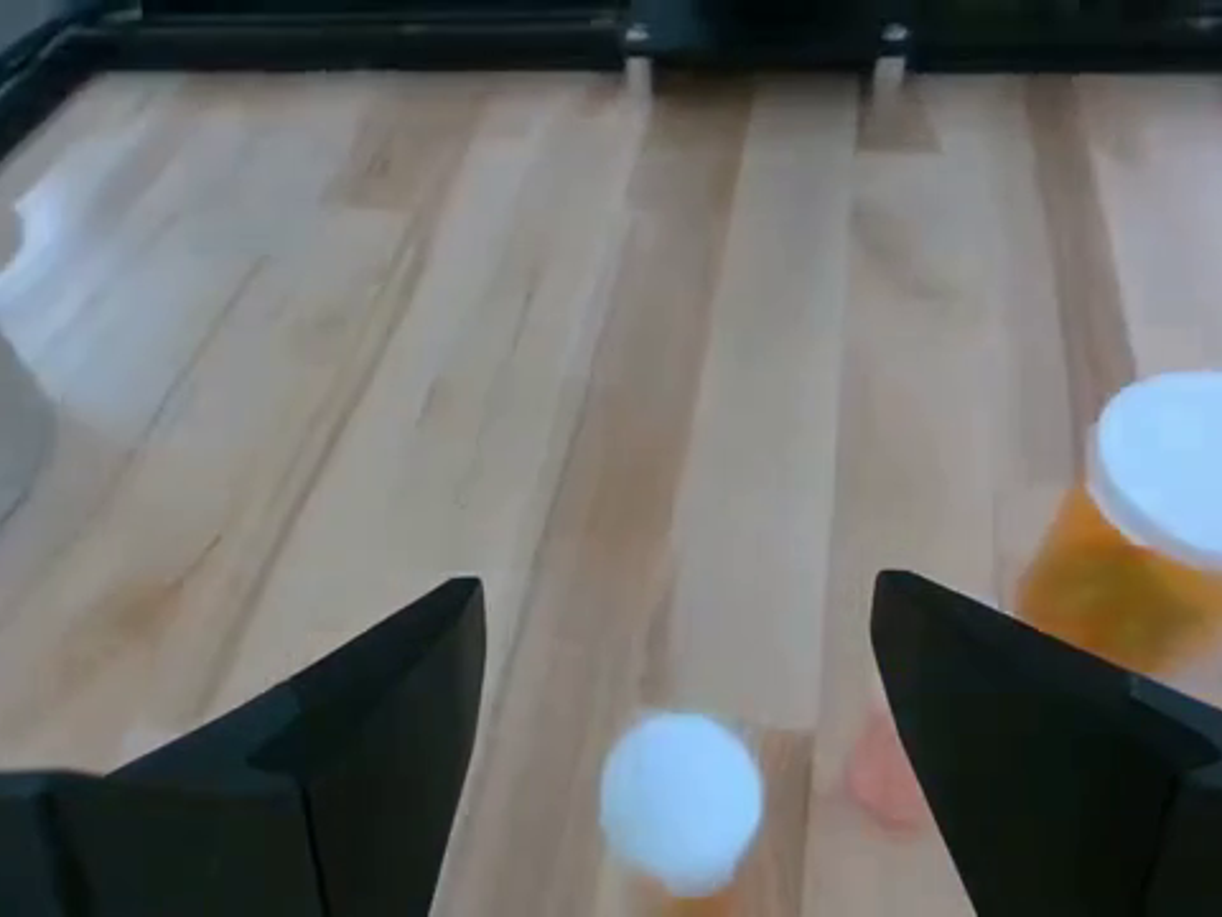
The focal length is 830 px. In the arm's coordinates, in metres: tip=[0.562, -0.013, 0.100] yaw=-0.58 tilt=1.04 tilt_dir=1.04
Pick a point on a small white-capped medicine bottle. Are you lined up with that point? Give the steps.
Small white-capped medicine bottle: pixel (683, 801)
Going straight down, the gripper lands at: (682, 738)
Gap right in the image ≈ -0.001 m
Gap up in the image ≈ -0.010 m
Image right, in the arm's axes = (cos(yaw), sin(yaw)) = (cos(-0.58), sin(-0.58)) = (0.836, -0.548)
Image up, in the arm's axes = (-sin(yaw), cos(yaw)) = (0.548, 0.836)
Move = gap right · image right + gap up · image up = -0.001 · (0.836, -0.548) + (-0.010) · (0.548, 0.836) = (-0.006, -0.008) m
Target = tip + move = (0.562, -0.013) + (-0.006, -0.008) = (0.556, -0.021) m
Distance to move = √((-0.006)² + (-0.008)²) = 0.010 m
Lined up (within 0.02 m)? 0.010 < 0.02, so yes
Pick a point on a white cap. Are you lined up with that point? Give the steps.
White cap: pixel (1210, 505)
Going straight down, the gripper lands at: (682, 738)
Gap right in the image ≈ 0.105 m
Gap up in the image ≈ 0.039 m
Image right, in the arm's axes = (cos(yaw), sin(yaw)) = (cos(-0.58), sin(-0.58)) = (0.836, -0.548)
Image up, in the arm's axes = (-sin(yaw), cos(yaw)) = (0.548, 0.836)
Move = gap right · image right + gap up · image up = 0.105 · (0.836, -0.548) + 0.039 · (0.548, 0.836) = (0.109, -0.025) m
Target = tip + move = (0.562, -0.013) + (0.109, -0.025) = (0.671, -0.038) m
Distance to move = √(0.109² + (-0.025)²) = 0.112 m
Lined up (within 0.02 m)? 0.112 ≥ 0.02, so no
